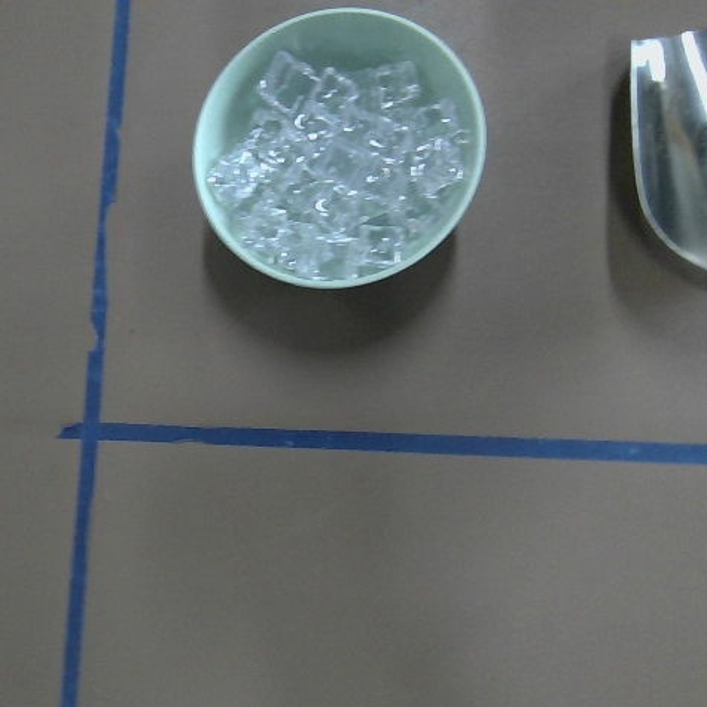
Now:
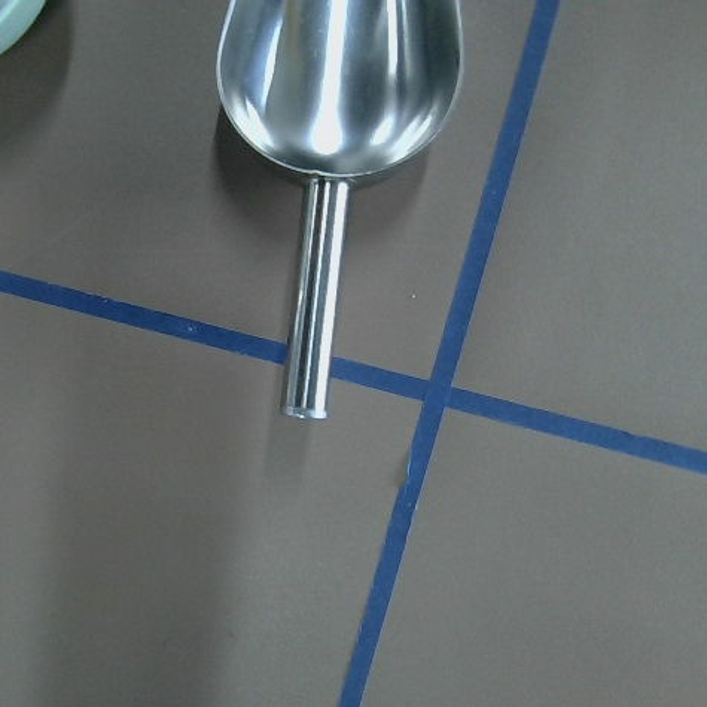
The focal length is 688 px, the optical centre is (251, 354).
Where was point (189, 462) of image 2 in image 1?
[666, 581]
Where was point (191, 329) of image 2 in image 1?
[632, 451]
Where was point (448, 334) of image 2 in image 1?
out of view
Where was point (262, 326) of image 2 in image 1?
[703, 434]
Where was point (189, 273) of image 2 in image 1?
[616, 399]
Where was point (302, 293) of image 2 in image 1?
out of view
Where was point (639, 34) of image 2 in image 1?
out of view
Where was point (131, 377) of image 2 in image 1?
[585, 509]
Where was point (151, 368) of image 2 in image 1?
[602, 496]
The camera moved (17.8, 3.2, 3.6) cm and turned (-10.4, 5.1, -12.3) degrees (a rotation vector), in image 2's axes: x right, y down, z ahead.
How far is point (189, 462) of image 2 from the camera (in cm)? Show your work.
Match in image 1: (666, 581)
Lens distortion: small
Corrected for the turn = (666, 581) rotated by (10.4, -5.1, 12.3) degrees = (530, 511)
Disparity in x = 530 − 189 = 341 px
Pixels from centre = 530 − 251 = 279 px
Depth = (focal length × move right − pixels from centre × move ahead) ÷ disparity = (688 × 17.8 − 279 × 3.6) ÷ 341 = (12246.4 − 1004.4) ÷ 341 = 11242 ÷ 341 = 33.0 cm
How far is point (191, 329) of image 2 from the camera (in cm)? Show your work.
Match in image 1: (632, 451)
Lens distortion: small
Corrected for the turn = (632, 451) rotated by (10.4, -5.1, 12.3) degrees = (536, 393)
Disparity in x = 536 − 191 = 345 px
Pixels from centre = 536 − 251 = 285 px
Depth = (focal length × move right − pixels from centre × move ahead) ÷ disparity = (688 × 17.8 − 285 × 3.6) ÷ 345 = (12246.4 − 1026) ÷ 345 = 11220.4 ÷ 345 = 32.5 cm
